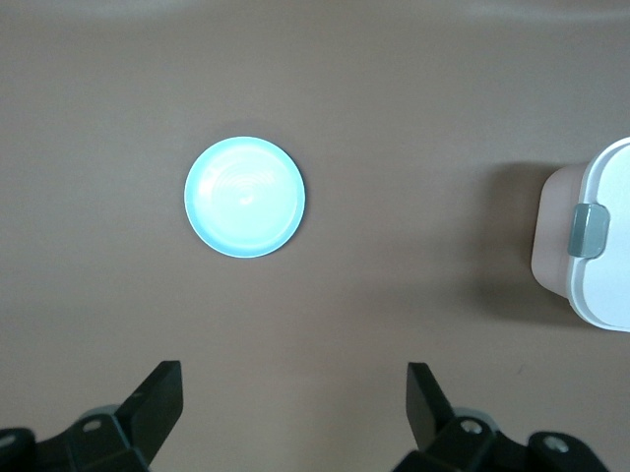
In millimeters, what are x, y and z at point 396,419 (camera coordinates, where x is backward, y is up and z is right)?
(-636, -301, 131)

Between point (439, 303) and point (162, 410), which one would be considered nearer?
point (162, 410)

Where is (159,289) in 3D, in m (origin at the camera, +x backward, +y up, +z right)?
(-0.619, -0.080, -0.257)

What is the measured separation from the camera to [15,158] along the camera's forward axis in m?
0.601

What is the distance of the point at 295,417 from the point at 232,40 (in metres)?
0.614

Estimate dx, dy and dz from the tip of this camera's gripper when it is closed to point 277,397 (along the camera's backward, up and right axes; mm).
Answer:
(-470, -201, -58)

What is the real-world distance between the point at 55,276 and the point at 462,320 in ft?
2.191

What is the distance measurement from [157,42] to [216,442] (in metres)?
0.656

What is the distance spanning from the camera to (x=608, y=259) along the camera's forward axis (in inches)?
17.89

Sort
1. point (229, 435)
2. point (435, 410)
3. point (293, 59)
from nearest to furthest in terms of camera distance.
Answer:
point (435, 410), point (293, 59), point (229, 435)

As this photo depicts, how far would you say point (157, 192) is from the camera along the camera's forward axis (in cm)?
60.5

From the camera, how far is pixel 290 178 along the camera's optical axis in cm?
59.1

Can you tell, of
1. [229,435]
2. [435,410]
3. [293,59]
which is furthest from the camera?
[229,435]

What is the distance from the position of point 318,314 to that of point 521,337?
0.336 metres

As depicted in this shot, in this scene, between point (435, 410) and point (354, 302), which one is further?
point (354, 302)

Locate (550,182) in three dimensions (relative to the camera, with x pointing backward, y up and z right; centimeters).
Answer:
(-56.9, 8.7, 35.0)

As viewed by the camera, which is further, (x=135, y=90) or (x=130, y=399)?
(x=135, y=90)

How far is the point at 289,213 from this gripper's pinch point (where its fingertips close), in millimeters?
448

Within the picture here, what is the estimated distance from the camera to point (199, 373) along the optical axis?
631 mm

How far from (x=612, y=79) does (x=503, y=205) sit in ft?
0.825

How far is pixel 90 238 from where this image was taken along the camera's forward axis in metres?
0.612

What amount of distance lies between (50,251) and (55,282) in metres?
0.052

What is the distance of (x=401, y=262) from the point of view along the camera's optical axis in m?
0.613

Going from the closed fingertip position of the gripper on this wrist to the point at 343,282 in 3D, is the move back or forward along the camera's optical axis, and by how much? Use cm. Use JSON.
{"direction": "forward", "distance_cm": 45.2}

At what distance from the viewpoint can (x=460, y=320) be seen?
2.038 ft

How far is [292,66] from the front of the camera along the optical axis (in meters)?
0.586

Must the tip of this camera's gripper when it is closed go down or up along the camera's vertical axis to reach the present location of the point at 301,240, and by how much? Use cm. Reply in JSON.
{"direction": "up", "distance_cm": 6.2}
